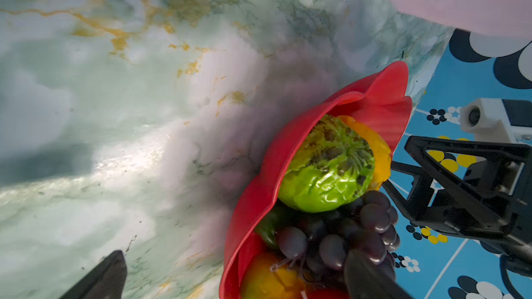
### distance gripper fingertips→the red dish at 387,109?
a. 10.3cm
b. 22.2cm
b

